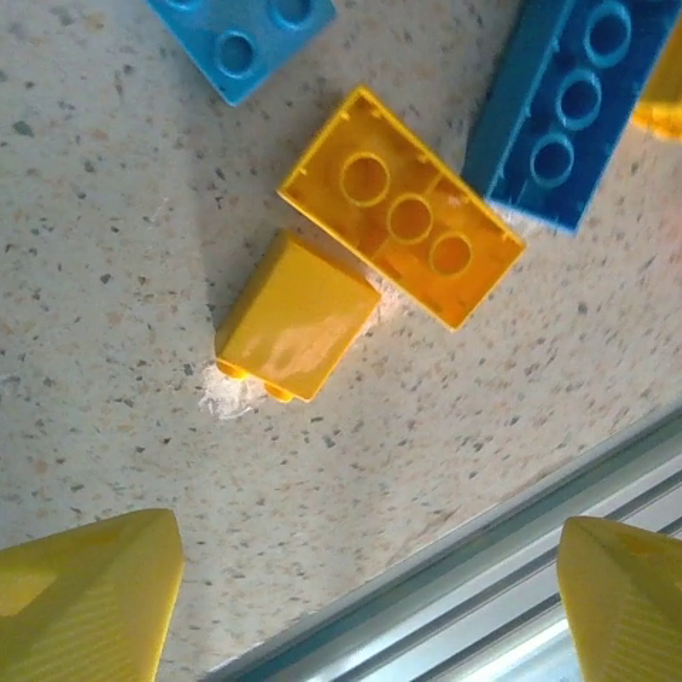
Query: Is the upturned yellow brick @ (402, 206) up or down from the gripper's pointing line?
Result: Move up.
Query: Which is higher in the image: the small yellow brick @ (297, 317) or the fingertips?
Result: The small yellow brick @ (297, 317) is higher in the image.
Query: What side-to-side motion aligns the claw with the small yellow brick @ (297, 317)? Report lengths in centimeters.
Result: Looks like 2.0 centimeters to the left.
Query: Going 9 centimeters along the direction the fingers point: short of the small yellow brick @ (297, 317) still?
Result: no
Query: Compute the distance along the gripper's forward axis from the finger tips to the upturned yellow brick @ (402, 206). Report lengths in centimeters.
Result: 7.6 centimeters from the fingertips.
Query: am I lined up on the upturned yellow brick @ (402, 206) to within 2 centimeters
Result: no
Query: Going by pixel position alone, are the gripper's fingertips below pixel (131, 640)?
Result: No.
